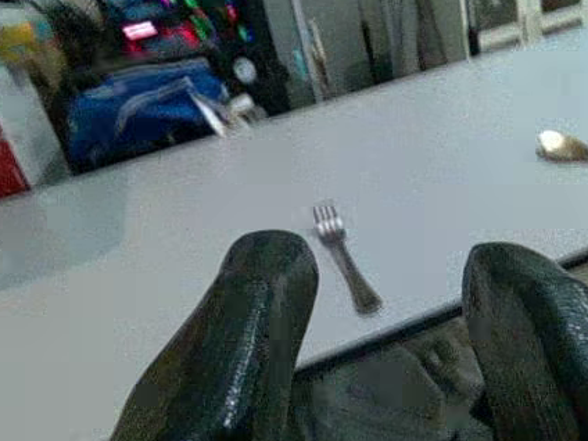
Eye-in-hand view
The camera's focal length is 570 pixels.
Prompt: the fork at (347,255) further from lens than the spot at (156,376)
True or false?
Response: True.

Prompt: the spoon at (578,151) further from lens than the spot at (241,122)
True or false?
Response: False.

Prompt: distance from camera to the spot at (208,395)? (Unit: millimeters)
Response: Looks like 62 millimeters.

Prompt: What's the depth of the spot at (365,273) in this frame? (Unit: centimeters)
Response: Around 43.8 centimeters.

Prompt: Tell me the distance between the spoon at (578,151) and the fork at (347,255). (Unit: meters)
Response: Best guess: 0.265 meters.

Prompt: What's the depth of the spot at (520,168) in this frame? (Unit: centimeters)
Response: Maybe 54.5 centimeters.

